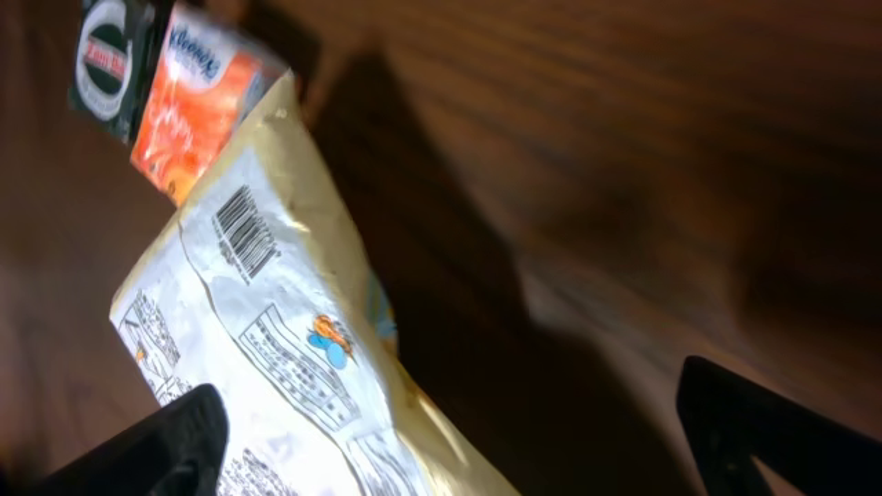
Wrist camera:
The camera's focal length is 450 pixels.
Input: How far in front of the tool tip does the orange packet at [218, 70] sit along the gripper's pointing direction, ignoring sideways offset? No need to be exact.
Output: 10 cm
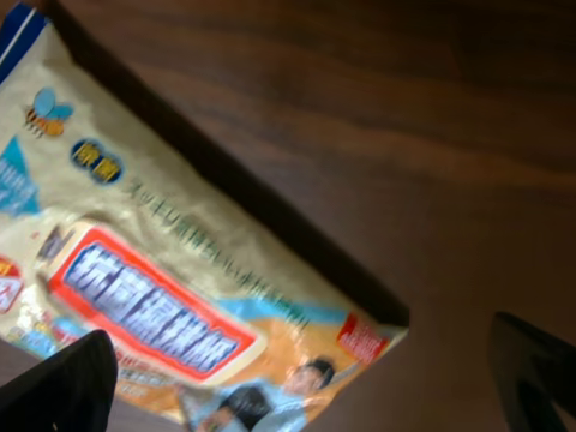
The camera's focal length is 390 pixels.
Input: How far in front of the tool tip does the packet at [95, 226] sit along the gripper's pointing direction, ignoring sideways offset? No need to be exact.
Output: 6 cm
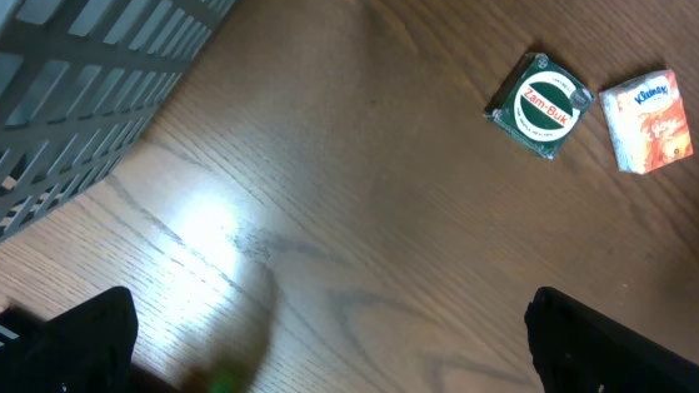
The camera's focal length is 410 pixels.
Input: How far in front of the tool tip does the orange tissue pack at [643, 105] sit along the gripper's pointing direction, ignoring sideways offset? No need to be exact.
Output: 24 cm
